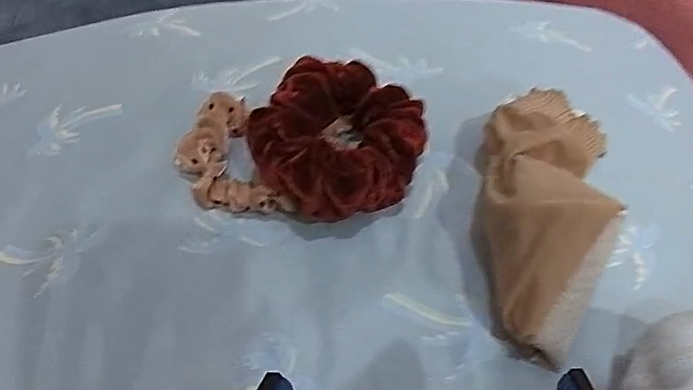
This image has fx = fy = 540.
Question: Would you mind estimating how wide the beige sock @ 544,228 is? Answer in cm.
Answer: roughly 5.4 cm

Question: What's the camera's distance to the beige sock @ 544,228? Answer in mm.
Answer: Around 183 mm.

